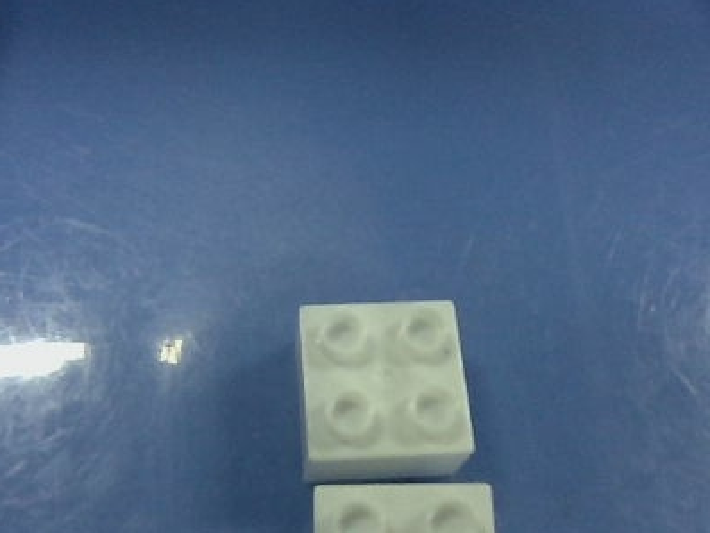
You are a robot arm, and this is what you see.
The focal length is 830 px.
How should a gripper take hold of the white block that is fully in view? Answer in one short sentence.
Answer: Close the jaws on its left and right sides, where there is open space.
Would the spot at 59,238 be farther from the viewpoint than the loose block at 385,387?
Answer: yep
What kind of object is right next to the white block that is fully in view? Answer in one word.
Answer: Block
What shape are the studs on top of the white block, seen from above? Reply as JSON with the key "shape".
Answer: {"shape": "round"}
